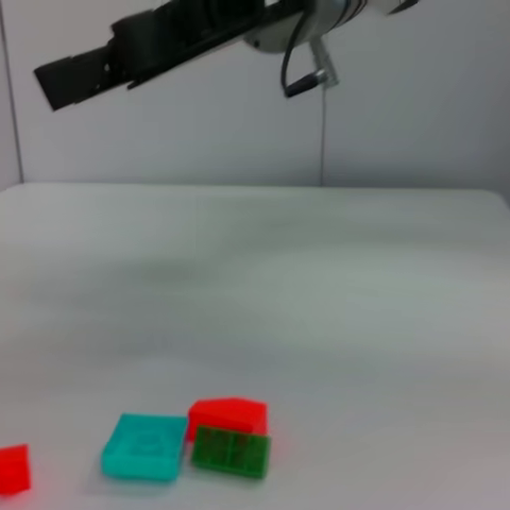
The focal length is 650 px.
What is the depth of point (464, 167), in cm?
75.9
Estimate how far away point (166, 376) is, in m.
0.353
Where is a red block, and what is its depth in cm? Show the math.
Position in the image: (240, 414)
Opposite edges: (189, 420), (267, 414)
Size in pixels = √((267 - 189)² + (420 - 414)²) = 78 px
True size ≈ 3.5 cm
Depth = focal length × true size / size in pixels = 650 × 3.5 / 78 = 29.2 cm
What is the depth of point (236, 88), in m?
0.776
